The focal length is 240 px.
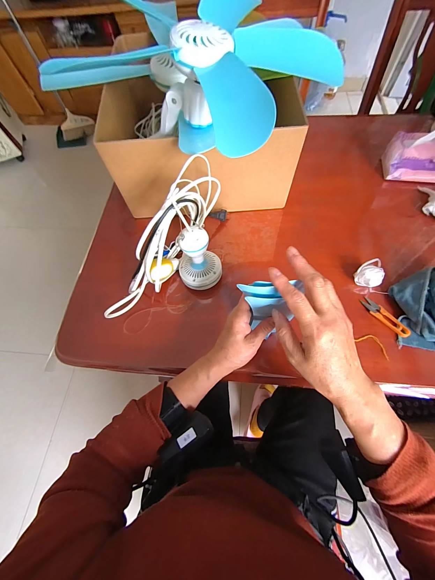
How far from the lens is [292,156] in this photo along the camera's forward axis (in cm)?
44.8

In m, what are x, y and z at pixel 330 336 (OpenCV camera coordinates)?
(0.115, 0.048, 0.245)

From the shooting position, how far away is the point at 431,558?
0.730 feet

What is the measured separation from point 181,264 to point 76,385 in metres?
0.983

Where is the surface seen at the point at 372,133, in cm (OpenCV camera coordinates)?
(43.4, -43.7, 67.2)

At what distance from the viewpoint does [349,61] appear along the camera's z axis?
5.826 feet

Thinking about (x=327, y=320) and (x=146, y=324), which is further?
(x=146, y=324)

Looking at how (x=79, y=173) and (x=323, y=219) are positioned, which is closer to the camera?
(x=323, y=219)

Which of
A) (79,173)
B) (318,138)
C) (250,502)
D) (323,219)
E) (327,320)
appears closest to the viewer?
(327,320)

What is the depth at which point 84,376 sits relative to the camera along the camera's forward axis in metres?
1.139

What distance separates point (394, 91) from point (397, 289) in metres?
2.287

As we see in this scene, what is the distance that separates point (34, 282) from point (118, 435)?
1.995 metres

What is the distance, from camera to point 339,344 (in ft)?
0.815

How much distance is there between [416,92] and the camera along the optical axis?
87.1cm

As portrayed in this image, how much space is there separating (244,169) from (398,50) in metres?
2.204

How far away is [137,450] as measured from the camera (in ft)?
0.973

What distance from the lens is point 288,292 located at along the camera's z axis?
0.257m

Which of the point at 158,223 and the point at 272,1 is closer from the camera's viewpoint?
the point at 158,223

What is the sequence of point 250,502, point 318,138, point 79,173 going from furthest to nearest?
point 79,173 > point 318,138 > point 250,502

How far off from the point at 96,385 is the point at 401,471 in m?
1.256

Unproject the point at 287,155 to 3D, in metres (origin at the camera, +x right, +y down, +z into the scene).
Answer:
(0.131, -0.250, 0.446)

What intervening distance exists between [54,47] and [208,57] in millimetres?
2049

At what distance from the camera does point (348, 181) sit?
620mm
